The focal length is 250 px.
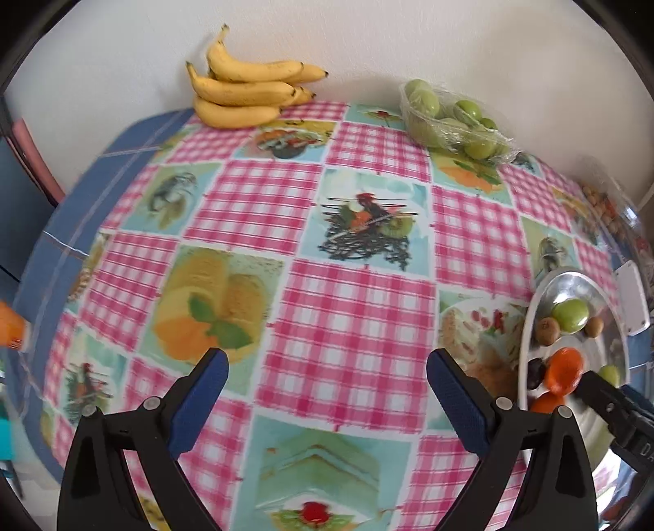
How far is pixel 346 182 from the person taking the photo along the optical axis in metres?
0.253

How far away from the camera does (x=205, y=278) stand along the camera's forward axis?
8.10 inches

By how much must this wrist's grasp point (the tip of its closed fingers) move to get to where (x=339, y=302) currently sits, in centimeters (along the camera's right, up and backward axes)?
(1.1, 1.8, -6.5)

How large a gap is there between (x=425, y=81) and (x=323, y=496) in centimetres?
48.9

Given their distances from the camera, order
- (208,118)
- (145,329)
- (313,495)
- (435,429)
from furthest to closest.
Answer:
1. (208,118)
2. (145,329)
3. (435,429)
4. (313,495)

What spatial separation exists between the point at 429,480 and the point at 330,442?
0.274 feet

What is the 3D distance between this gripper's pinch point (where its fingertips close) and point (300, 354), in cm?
5.4

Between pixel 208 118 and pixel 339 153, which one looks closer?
pixel 339 153

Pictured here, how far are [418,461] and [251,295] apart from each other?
0.185 meters

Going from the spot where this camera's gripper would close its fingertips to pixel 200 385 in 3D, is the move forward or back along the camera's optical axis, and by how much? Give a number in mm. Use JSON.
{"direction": "back", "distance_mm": 51}

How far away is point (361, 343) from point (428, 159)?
246mm

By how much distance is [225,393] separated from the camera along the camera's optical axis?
16.3 centimetres

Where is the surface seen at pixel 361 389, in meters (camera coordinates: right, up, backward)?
(0.025, -0.077, -0.165)

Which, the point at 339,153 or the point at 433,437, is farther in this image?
the point at 339,153

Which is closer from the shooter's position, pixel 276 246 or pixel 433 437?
pixel 433 437

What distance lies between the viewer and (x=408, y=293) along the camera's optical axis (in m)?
0.198

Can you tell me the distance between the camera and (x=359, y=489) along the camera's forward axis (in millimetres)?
130

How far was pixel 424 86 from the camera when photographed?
0.253 metres

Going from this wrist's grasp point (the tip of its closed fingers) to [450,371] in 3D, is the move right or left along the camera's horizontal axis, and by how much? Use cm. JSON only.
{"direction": "right", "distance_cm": 4.9}

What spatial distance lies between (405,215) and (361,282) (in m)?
0.089

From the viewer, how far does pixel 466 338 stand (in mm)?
179

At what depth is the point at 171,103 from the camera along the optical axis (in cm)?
38.4

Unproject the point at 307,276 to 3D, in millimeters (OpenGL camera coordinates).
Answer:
(-15, 4, -206)

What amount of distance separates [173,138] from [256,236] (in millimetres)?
311

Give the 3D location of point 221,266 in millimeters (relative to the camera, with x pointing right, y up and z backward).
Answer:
(-93, 13, -211)

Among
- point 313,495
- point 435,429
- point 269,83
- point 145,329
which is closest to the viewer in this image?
point 313,495

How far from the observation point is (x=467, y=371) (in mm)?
168
